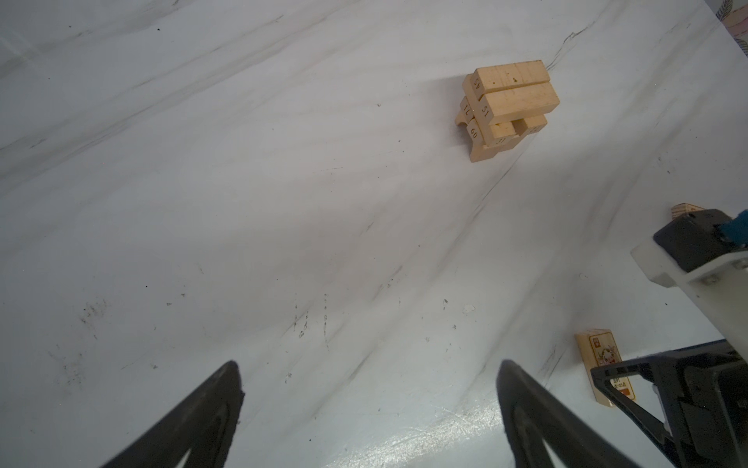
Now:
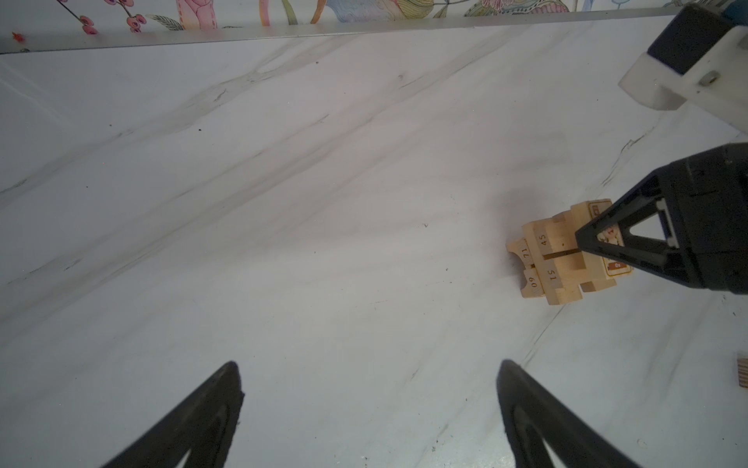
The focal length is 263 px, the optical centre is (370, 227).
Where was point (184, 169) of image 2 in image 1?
[143, 62]
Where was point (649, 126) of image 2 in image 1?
[590, 21]
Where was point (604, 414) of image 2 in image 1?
[548, 254]
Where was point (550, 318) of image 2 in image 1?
[497, 178]
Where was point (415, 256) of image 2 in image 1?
[368, 130]
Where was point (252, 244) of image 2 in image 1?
[211, 123]
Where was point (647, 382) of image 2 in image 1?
[588, 228]
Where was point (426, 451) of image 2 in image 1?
[382, 287]
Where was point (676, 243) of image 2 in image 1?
moved
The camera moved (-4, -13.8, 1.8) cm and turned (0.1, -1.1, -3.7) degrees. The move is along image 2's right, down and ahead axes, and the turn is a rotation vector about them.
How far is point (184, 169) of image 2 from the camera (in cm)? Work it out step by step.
Same point in image 1: (143, 62)
Lens distortion: small, but non-square pixels can throw off triangulation
Estimated depth ≈ 30.0 cm
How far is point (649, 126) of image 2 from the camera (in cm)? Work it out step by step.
Same point in image 1: (590, 21)
Lens distortion: small, but non-square pixels can throw off triangulation
Estimated depth ≈ 38.4 cm
